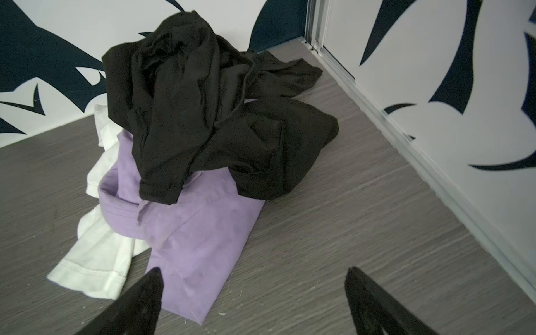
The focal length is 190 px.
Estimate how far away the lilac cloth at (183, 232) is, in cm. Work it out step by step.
Actual size ~ 17.1 cm
Edge pixels: (99, 196), (238, 257)
Size in pixels = sqrt((238 - 99)**2 + (257 - 196)**2) = 152 px
Distance from the camera = focal length * actual size / size in pixels = 190 * 17.1 / 152 = 21.4 cm
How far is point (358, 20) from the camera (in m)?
0.331
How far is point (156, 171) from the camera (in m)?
0.199
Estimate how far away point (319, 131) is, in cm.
24.2
